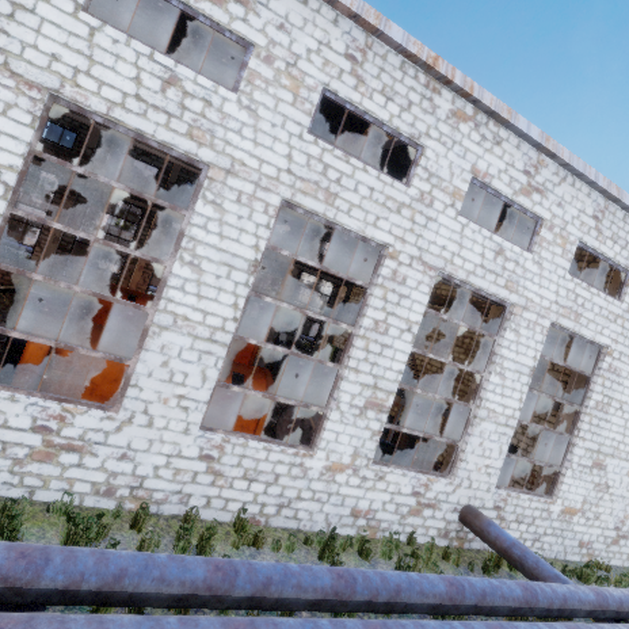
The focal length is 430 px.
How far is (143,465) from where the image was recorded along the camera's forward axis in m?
8.67

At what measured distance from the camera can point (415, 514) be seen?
12025mm

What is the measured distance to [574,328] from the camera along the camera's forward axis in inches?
533

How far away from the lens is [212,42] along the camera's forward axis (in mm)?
11953

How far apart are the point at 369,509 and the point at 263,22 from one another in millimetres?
11293

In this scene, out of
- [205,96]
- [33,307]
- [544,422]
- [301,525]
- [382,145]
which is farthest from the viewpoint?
[33,307]

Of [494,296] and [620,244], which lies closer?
[494,296]

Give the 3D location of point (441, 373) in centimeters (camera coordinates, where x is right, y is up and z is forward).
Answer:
(595, -269, 2114)

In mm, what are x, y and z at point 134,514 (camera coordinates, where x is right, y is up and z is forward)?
(-3331, -3652, 8160)

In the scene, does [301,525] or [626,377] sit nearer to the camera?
[301,525]

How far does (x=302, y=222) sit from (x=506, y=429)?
63.6 feet

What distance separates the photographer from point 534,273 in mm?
12420

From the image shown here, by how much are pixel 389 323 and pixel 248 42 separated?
6.81 m

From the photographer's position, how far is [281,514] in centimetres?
1024

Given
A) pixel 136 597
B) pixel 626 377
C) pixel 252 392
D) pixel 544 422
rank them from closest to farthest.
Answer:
pixel 136 597
pixel 252 392
pixel 626 377
pixel 544 422

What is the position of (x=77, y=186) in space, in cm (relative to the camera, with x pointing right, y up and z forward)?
(-1249, 680, 2183)

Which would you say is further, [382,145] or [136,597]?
[382,145]

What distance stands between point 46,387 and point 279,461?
5.81m

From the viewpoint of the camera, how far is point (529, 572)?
1076 cm

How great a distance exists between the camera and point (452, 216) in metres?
10.8

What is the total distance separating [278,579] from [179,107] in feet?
26.1

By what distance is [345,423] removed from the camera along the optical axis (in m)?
10.6

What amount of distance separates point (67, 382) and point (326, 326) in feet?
70.8
